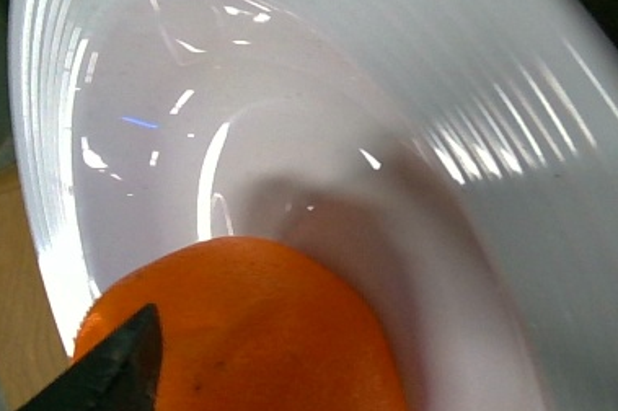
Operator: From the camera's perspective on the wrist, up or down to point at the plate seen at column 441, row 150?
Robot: Needs to go up.
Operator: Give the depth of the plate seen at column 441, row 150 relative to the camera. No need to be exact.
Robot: Around 3 inches.
